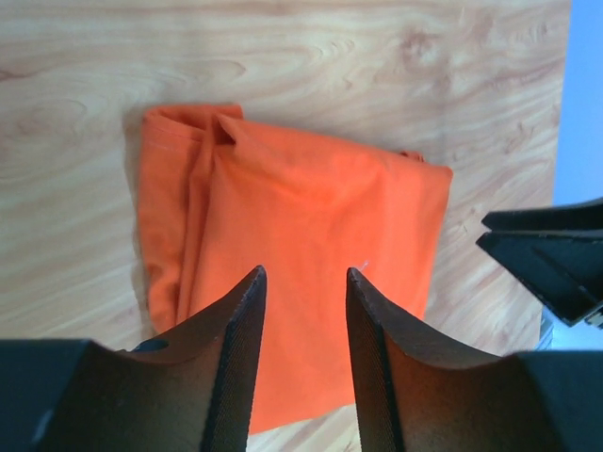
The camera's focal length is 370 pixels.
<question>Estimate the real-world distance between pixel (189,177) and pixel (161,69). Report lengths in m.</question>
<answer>0.056 meters</answer>
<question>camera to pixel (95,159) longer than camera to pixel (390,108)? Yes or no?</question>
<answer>no</answer>
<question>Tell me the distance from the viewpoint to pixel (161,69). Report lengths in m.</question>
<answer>0.183 meters</answer>
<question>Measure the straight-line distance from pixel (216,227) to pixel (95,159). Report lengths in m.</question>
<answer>0.064 meters</answer>
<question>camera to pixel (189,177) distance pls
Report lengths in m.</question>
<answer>0.185 meters</answer>
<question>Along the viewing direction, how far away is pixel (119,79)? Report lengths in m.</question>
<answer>0.172 meters</answer>
